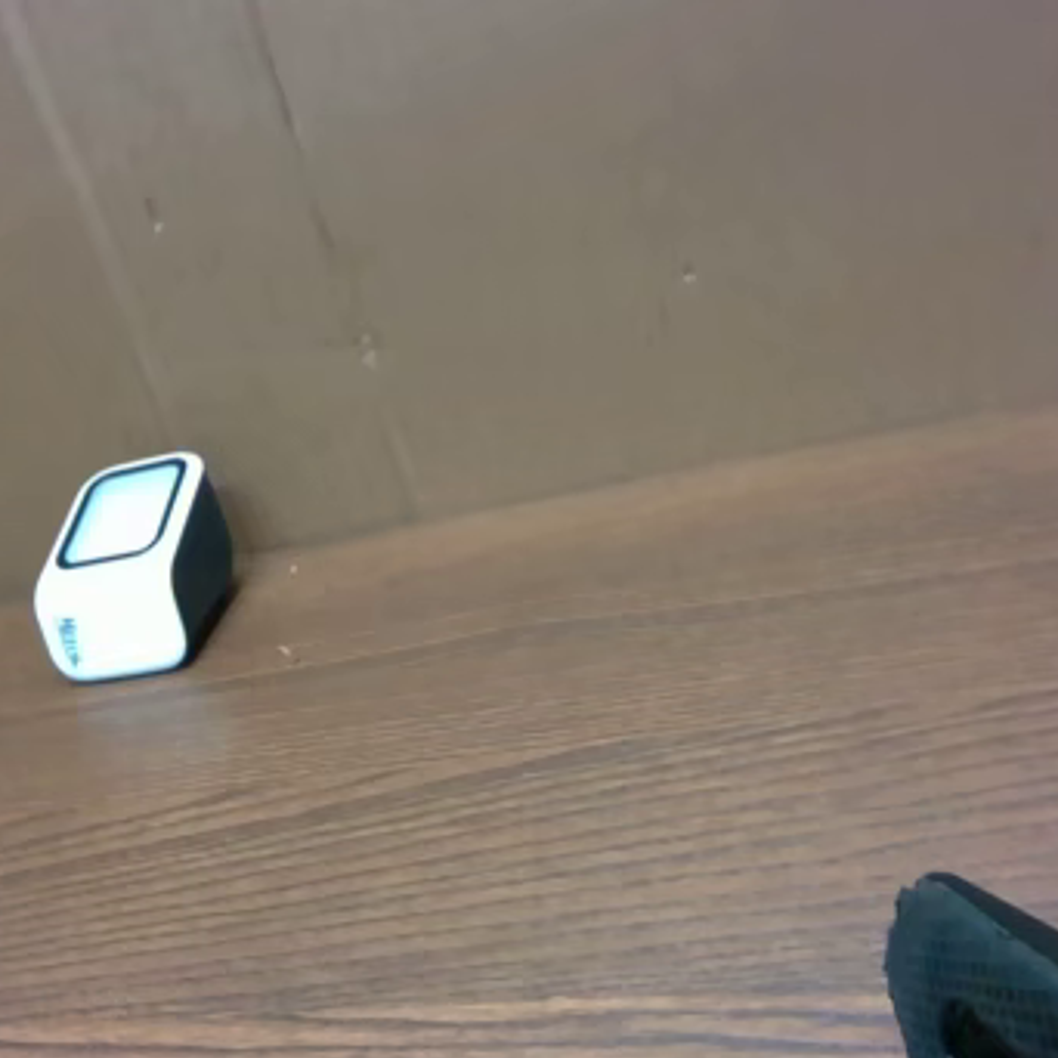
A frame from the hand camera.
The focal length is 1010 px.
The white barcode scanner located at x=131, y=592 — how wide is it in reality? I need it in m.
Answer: Maybe 0.117 m.
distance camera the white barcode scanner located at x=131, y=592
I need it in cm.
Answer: Close to 55.5 cm.
